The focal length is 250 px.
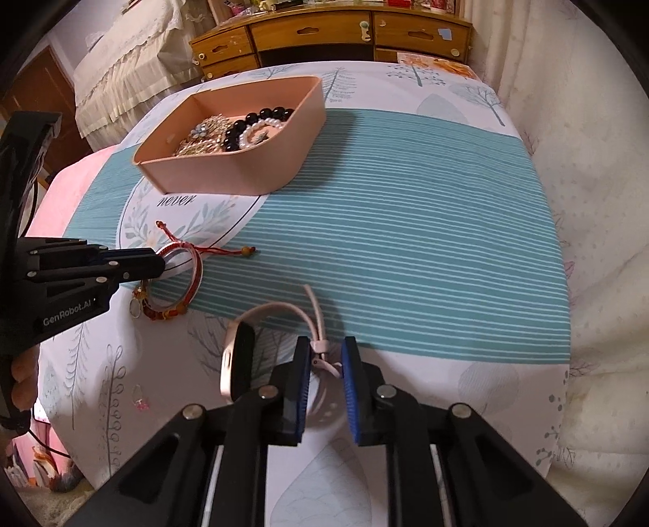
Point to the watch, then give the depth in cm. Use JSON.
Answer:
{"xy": [239, 360], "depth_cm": 11.9}

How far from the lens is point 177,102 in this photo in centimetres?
32.7

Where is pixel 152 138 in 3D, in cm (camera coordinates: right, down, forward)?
(-18.9, -15.4, 18.8)

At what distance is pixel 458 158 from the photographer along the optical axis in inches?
6.89

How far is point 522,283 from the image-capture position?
12.9cm

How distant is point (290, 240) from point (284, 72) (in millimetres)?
333

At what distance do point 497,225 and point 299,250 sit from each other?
0.144 meters

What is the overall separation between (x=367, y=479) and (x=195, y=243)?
198mm

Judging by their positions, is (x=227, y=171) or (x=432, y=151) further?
(x=432, y=151)

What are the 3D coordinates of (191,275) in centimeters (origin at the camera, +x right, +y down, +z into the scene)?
(-9.8, -0.3, 16.3)

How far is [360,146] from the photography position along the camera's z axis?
0.627 feet

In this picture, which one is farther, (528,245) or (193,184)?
(193,184)

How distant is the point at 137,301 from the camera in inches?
6.19

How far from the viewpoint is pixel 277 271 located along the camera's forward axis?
0.506 ft

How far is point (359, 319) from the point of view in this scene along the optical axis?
137mm

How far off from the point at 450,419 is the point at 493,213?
155 mm

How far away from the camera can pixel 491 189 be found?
158mm

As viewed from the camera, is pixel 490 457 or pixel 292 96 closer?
pixel 490 457
